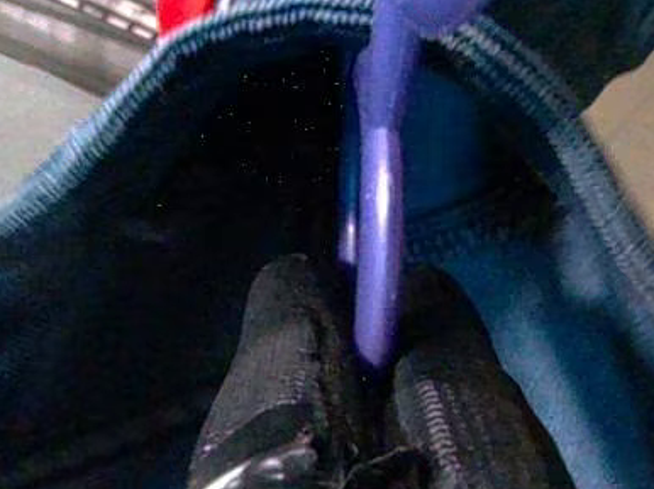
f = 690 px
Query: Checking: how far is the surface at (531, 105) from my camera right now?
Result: ~8.2 centimetres.
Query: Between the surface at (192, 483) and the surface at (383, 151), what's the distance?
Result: ~3.8 centimetres.
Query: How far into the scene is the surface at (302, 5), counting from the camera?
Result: ~8.0 centimetres.
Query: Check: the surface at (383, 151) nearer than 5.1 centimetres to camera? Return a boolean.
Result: False
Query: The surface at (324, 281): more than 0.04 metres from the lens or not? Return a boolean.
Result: True
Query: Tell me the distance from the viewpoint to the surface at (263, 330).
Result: ~7.0 centimetres.
